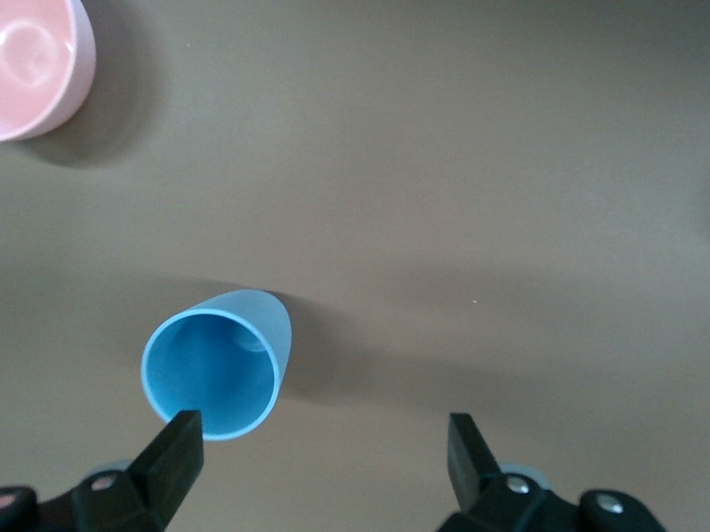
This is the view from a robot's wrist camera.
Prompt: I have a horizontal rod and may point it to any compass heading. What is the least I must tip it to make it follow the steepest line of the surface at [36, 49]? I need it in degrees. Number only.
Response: 2

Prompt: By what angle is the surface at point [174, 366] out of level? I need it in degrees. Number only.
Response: 84

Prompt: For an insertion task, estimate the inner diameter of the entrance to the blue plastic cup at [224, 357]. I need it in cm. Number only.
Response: 7.3

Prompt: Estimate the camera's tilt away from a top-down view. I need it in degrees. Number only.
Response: 10

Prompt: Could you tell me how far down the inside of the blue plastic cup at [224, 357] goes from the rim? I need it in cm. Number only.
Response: 10.3

